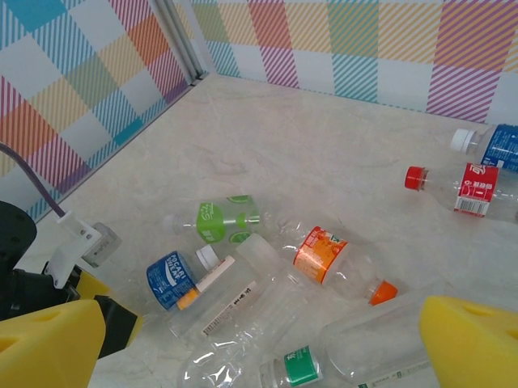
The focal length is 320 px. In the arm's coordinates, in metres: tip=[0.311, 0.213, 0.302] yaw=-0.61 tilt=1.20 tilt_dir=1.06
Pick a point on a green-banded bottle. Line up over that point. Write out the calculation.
Green-banded bottle: pixel (340, 364)
Spot straight below the gripper: below the image
Error right in the image ≈ 0.018 m
Error up in the image ≈ 0.053 m
Image right, in the arm's axes = (cos(yaw), sin(yaw)) = (cos(-0.61), sin(-0.61)) = (0.820, -0.573)
Image up, in the arm's axes = (-sin(yaw), cos(yaw)) = (0.573, 0.820)
Move = error right × image right + error up × image up = 0.018 × (0.820, -0.573) + 0.053 × (0.573, 0.820) = (0.045, 0.033) m
New position = tip + move = (0.311, 0.213) + (0.045, 0.033) = (0.356, 0.246) m
Distance to move = √(0.045² + 0.033²) = 0.056 m
Already lined up (within 0.02 m)? 0.056 ≥ 0.02, so no
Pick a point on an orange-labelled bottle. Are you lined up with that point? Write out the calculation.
Orange-labelled bottle: pixel (324, 255)
Spot straight below the gripper: below the image
Error right in the image ≈ 0.020 m
Error up in the image ≈ 0.155 m
Image right, in the arm's axes = (cos(yaw), sin(yaw)) = (cos(-0.61), sin(-0.61)) = (0.820, -0.573)
Image up, in the arm's axes = (-sin(yaw), cos(yaw)) = (0.573, 0.820)
Move = error right × image right + error up × image up = 0.020 × (0.820, -0.573) + 0.155 × (0.573, 0.820) = (0.105, 0.116) m
New position = tip + move = (0.311, 0.213) + (0.105, 0.116) = (0.416, 0.329) m
Distance to move = √(0.105² + 0.116²) = 0.156 m
Lined up (within 0.02 m)? 0.156 ≥ 0.02, so no
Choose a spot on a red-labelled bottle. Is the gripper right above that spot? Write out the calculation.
Red-labelled bottle: pixel (473, 188)
Spot straight below the gripper: below the image
Error right in the image ≈ 0.196 m
Error up in the image ≈ 0.208 m
Image right, in the arm's axes = (cos(yaw), sin(yaw)) = (cos(-0.61), sin(-0.61)) = (0.820, -0.573)
Image up, in the arm's axes = (-sin(yaw), cos(yaw)) = (0.573, 0.820)
Move = error right × image right + error up × image up = 0.196 × (0.820, -0.573) + 0.208 × (0.573, 0.820) = (0.280, 0.058) m
New position = tip + move = (0.311, 0.213) + (0.280, 0.058) = (0.591, 0.271) m
Distance to move = √(0.280² + 0.058²) = 0.286 m
Lined up (within 0.02 m)? 0.286 ≥ 0.02, so no
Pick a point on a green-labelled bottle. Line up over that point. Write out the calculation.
Green-labelled bottle: pixel (219, 221)
Spot straight below the gripper: below the image
Error right in the image ≈ -0.109 m
Error up in the image ≈ 0.224 m
Image right, in the arm's axes = (cos(yaw), sin(yaw)) = (cos(-0.61), sin(-0.61)) = (0.820, -0.573)
Image up, in the arm's axes = (-sin(yaw), cos(yaw)) = (0.573, 0.820)
Move = error right × image right + error up × image up = -0.109 × (0.820, -0.573) + 0.224 × (0.573, 0.820) = (0.039, 0.246) m
New position = tip + move = (0.311, 0.213) + (0.039, 0.246) = (0.350, 0.459) m
Distance to move = √(0.039² + 0.246²) = 0.249 m
Already lined up (within 0.02 m)? 0.249 ≥ 0.02, so no
